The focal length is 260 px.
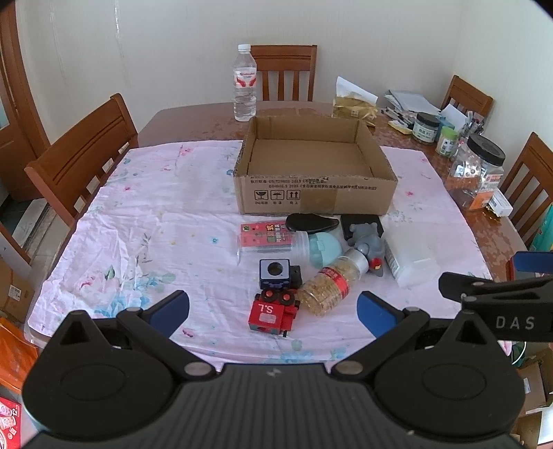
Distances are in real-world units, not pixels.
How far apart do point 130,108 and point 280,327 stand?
5.453 feet

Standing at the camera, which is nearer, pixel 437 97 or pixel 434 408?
pixel 434 408

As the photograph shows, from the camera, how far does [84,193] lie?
51.7 centimetres

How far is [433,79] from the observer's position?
1185mm

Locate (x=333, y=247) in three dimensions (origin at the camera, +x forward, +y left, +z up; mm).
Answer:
(346, -82, -21)

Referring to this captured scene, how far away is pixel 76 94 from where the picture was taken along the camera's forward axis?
1.163 meters

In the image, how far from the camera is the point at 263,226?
38.6 centimetres

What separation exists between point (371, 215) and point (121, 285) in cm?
40.5

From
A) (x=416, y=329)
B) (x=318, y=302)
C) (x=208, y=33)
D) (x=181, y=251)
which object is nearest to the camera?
(x=416, y=329)

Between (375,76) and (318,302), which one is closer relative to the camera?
(318,302)

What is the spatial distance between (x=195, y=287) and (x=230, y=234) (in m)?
0.102

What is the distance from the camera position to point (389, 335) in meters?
0.073

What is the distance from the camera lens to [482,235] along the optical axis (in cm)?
38.5

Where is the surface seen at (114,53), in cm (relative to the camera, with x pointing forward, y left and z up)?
(102.8, 94.3, 106.0)

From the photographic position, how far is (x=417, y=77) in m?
1.193

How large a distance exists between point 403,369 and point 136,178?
0.567 m

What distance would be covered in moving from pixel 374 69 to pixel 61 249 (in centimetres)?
162.5

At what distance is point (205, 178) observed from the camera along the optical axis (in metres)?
0.484

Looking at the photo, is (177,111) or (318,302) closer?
(318,302)

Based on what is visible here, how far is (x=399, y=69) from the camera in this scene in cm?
117.7

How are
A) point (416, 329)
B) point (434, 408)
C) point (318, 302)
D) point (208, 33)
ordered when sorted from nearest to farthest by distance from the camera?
1. point (434, 408)
2. point (416, 329)
3. point (318, 302)
4. point (208, 33)

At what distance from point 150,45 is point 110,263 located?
4.518 ft

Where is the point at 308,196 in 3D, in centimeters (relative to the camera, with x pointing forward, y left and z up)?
(38.3, -5.3, 5.3)
